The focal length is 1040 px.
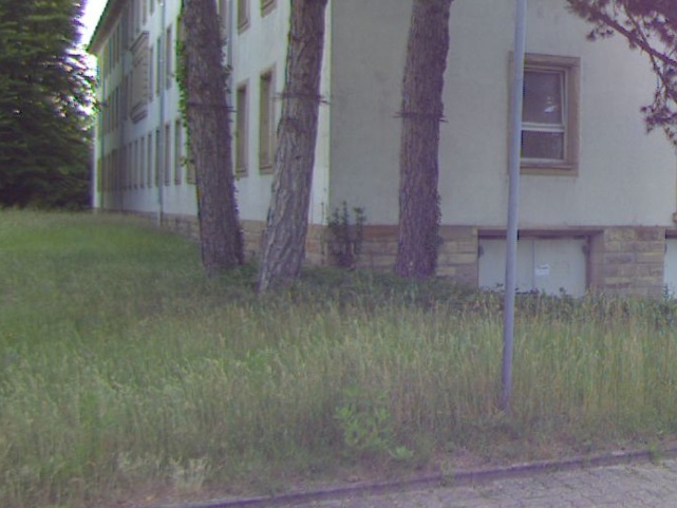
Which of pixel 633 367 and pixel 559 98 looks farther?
pixel 559 98

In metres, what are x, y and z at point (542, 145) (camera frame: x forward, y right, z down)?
(22.65, 4.44, -2.30)

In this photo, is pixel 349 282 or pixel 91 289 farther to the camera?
pixel 91 289

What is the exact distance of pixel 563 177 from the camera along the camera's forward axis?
20.1 meters

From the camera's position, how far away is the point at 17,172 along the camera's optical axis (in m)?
49.2

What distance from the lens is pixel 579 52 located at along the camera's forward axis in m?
20.1

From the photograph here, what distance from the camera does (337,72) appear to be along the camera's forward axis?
61.8ft

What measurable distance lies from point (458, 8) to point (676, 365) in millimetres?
13070

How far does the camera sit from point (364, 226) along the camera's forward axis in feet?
62.7

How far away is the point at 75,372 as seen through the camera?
23.4 feet

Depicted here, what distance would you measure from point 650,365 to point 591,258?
1337 cm

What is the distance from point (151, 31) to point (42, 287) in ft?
105

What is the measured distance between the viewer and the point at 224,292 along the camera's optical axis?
43.3 feet

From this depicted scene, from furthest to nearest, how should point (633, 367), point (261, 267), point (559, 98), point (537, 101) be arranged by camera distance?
point (537, 101)
point (559, 98)
point (261, 267)
point (633, 367)

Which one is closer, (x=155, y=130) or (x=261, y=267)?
(x=261, y=267)

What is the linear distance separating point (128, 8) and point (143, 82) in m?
8.43

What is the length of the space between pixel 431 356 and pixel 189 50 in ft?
31.4

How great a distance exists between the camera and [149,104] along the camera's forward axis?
45.5m

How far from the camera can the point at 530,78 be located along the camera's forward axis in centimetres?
2313

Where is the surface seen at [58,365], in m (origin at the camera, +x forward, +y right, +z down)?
(7.02, -1.61, 0.64)

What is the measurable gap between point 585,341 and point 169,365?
2.93m

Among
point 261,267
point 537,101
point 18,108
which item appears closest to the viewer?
point 261,267

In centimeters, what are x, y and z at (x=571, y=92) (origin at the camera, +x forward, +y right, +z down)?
(2004, 452, -306)
